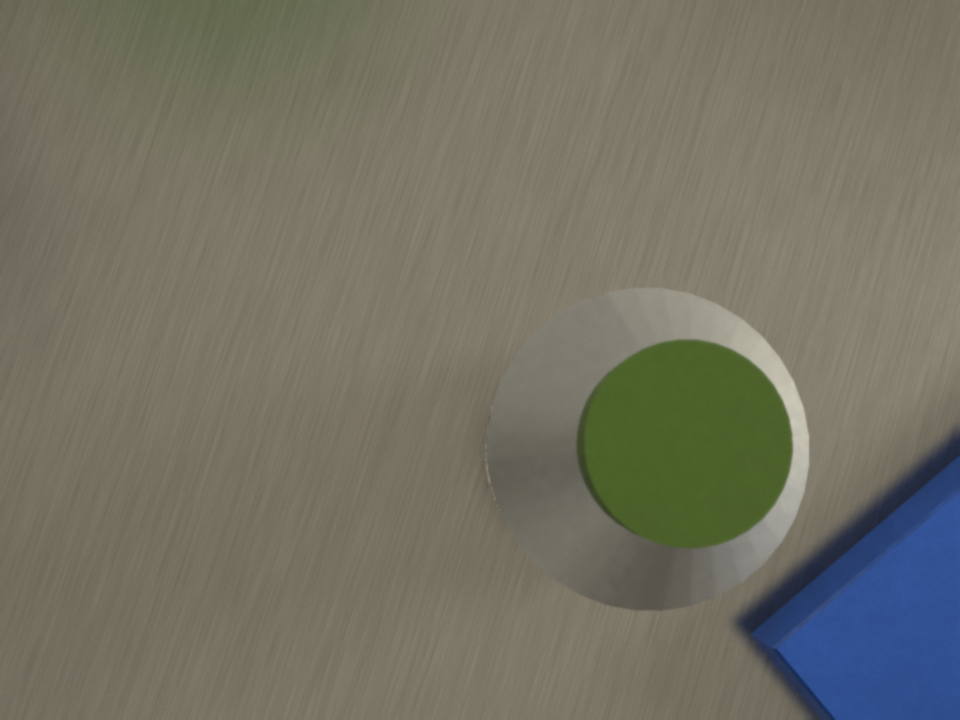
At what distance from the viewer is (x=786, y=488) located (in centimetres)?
18.9

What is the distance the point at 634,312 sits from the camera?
192mm

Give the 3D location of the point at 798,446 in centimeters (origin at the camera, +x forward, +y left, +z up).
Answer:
(19.3, -5.5, -1.5)

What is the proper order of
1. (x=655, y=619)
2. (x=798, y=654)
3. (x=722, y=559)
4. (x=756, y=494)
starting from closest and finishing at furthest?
(x=756, y=494), (x=722, y=559), (x=798, y=654), (x=655, y=619)

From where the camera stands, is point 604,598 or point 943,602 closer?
point 604,598

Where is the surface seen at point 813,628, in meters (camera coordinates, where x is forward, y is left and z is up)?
(0.261, -0.078, -0.063)

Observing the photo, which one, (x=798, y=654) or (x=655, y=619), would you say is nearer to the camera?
(x=798, y=654)

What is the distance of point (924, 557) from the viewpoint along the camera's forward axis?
262 millimetres

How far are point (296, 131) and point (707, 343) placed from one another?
16.7 centimetres

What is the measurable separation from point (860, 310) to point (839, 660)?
0.294 ft

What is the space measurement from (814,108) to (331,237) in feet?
0.433

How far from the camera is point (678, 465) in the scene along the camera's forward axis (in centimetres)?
16.0

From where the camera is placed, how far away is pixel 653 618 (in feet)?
0.929

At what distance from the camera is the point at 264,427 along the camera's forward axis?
0.944 ft

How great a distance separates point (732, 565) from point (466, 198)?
0.138 m

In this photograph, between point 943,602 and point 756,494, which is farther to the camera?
point 943,602

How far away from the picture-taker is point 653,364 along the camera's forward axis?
0.161 metres

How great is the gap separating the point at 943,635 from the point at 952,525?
26 mm

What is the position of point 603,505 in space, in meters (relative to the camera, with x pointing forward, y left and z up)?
(0.163, -0.018, -0.021)

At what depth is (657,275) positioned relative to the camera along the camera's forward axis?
11.47 inches

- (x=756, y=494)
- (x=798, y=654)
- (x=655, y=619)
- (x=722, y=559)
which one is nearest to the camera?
(x=756, y=494)

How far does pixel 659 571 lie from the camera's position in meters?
0.184
